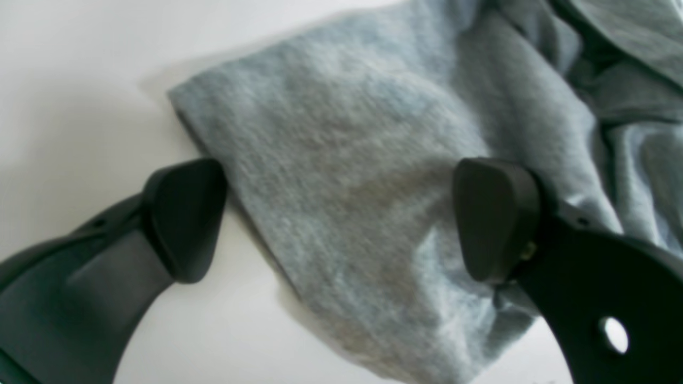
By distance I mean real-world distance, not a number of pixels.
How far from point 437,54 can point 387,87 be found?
28mm

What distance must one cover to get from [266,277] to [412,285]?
0.064 metres

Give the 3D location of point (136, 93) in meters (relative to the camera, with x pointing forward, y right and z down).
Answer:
(0.119, -0.087, -0.042)

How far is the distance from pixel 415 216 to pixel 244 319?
0.086 m

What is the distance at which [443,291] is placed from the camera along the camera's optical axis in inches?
4.25

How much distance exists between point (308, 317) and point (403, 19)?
0.146 m

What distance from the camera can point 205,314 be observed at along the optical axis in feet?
0.401

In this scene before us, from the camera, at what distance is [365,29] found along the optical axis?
137 millimetres

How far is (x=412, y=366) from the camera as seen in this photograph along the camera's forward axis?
0.407 feet

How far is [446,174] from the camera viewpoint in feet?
0.354

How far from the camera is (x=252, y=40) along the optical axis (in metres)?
0.130

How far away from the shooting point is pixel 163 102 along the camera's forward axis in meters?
0.121

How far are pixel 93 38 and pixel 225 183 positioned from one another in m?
0.078

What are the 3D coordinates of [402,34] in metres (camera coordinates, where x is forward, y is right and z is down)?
(0.134, 0.025, -0.074)

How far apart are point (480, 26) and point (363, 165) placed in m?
0.080

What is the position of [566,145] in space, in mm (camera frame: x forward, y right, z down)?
(105, 80, -18)

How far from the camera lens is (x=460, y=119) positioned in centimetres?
11.4

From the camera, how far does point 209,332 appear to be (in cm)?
12.2
